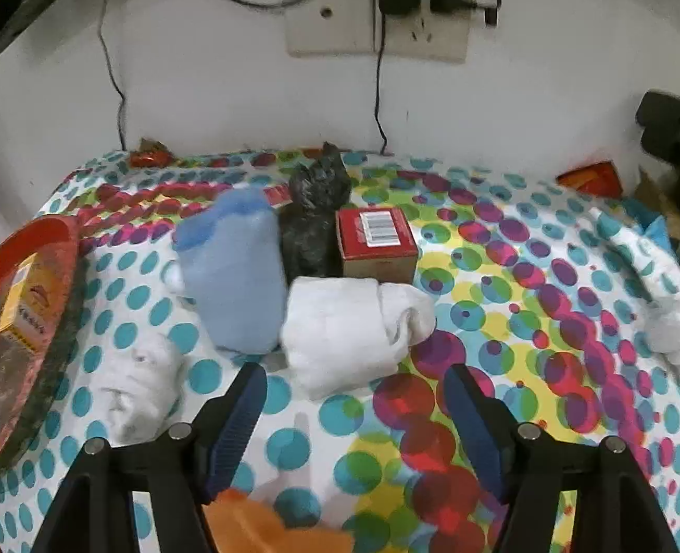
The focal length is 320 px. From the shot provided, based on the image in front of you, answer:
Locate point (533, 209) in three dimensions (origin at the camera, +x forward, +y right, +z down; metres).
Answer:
(0.263, 0.189, -0.066)

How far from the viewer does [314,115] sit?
1.021 ft

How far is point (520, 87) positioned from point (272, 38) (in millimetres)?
253

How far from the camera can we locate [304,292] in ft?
0.54

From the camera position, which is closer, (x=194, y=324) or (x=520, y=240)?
(x=194, y=324)

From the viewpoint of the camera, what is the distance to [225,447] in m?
0.07

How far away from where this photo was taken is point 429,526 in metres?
0.12

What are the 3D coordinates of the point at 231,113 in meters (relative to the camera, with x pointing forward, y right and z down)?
(0.323, -0.130, -0.190)

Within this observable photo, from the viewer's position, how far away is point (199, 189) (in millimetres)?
314

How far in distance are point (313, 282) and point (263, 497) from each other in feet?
0.40

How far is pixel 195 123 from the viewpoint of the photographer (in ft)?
1.11

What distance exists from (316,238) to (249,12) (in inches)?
10.01

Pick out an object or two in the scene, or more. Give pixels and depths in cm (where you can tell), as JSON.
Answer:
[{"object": "blue sock", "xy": [237, 274], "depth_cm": 16.3}, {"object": "dark sock", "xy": [315, 212], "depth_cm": 20.2}, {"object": "wall socket", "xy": [375, 24], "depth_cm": 21.7}, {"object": "tray", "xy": [55, 337]}, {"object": "orange cloth", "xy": [276, 545]}, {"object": "red box", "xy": [378, 246], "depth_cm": 18.1}]

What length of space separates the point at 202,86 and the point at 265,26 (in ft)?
0.35

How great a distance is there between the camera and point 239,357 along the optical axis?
188 mm

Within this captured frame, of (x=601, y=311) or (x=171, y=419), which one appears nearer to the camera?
(x=171, y=419)

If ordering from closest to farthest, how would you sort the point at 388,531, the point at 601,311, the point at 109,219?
the point at 388,531
the point at 601,311
the point at 109,219

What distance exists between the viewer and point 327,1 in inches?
8.08
